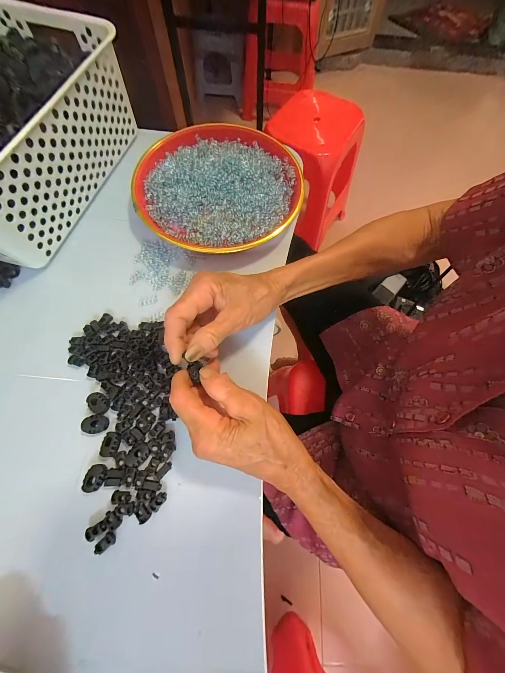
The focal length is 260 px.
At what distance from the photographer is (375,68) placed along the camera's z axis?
64.48 inches

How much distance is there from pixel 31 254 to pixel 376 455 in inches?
18.01

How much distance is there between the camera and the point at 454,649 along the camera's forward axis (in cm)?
19.6

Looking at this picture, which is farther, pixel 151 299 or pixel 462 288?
pixel 151 299

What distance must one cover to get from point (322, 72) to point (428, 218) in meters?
2.151

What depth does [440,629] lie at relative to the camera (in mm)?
201

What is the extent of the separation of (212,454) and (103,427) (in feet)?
0.415

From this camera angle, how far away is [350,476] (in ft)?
1.089

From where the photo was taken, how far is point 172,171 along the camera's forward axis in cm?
33.4

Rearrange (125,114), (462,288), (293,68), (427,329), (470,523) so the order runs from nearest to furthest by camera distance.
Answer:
(470,523), (462,288), (427,329), (125,114), (293,68)

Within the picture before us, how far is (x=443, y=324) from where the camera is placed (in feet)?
0.803

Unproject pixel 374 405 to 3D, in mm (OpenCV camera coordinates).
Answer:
(156, 87, 328)

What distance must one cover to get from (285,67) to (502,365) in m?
2.248

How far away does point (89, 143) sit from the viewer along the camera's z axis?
0.317 meters

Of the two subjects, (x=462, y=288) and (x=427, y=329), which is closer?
(x=462, y=288)

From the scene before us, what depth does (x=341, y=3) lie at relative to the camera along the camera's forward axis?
4.040ft

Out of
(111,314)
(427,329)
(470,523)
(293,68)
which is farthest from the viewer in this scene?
(293,68)

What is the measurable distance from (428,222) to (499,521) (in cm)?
28.0

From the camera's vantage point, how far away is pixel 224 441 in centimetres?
20.0

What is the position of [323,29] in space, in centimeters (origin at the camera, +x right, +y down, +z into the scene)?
(38.8, -166.6, 132.0)

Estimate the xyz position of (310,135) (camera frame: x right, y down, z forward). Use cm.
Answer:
(20.6, -71.0, 87.9)

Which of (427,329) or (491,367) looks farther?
(427,329)

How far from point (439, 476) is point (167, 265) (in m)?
0.343
